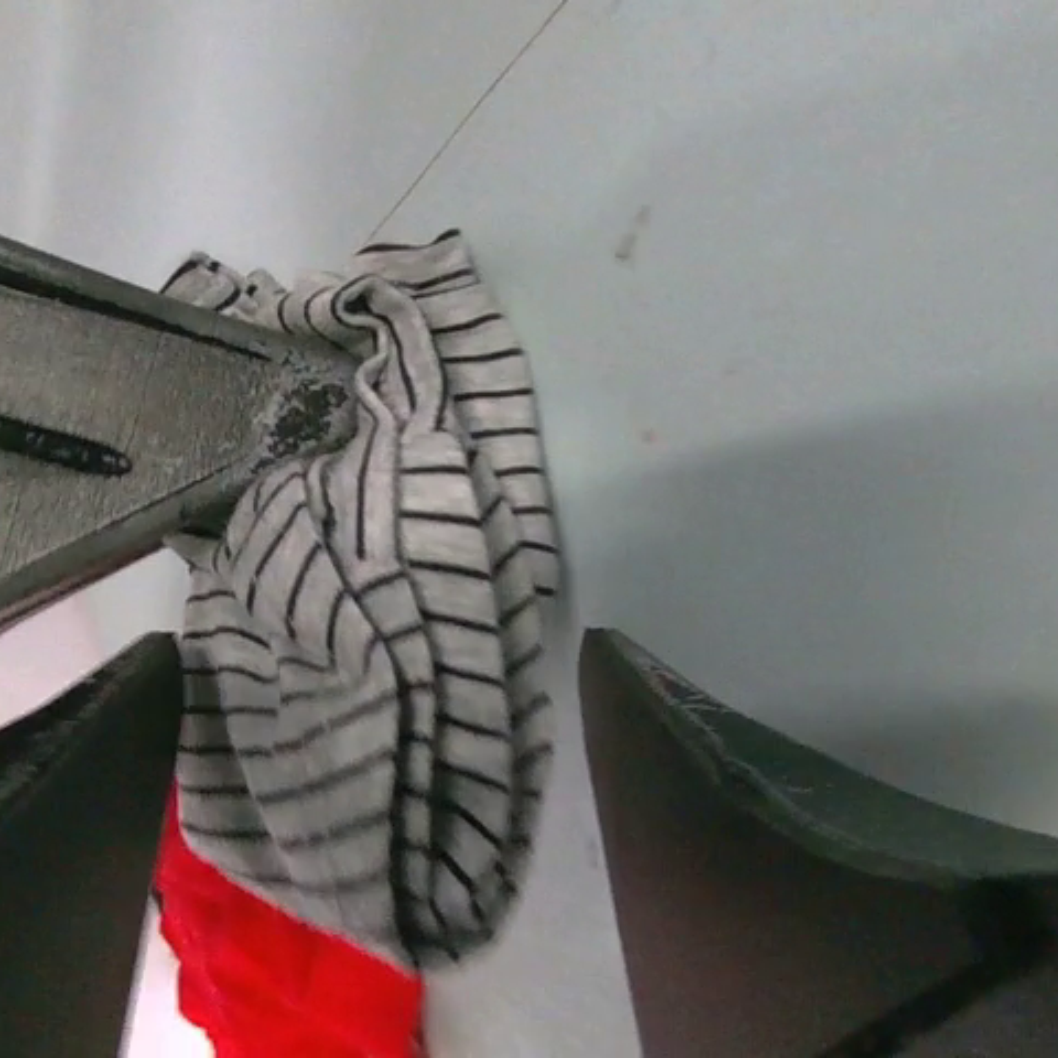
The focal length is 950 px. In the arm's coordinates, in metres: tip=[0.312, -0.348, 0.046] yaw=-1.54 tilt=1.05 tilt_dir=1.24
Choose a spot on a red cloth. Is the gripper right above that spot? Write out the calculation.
Red cloth: at (285, 992)
Going straight down, the gripper lands at: (382, 651)
Error right in the image ≈ -0.061 m
Error up in the image ≈ -0.177 m
Image right, in the arm's axes = (cos(yaw), sin(yaw)) = (cos(-1.54), sin(-1.54)) = (0.031, -1.000)
Image up, in the arm's axes = (-sin(yaw), cos(yaw)) = (1.000, 0.031)
Move = error right × image right + error up × image up = -0.061 × (0.031, -1.000) + (-0.177) × (1.000, 0.031) = (-0.179, 0.056) m
Goal = tip + move = (0.312, -0.348) + (-0.179, 0.056) = (0.133, -0.292) m
Distance to move = √((-0.179)² + 0.056²) = 0.188 m
Lined up (within 0.02 m)? 0.188 ≥ 0.02, so no
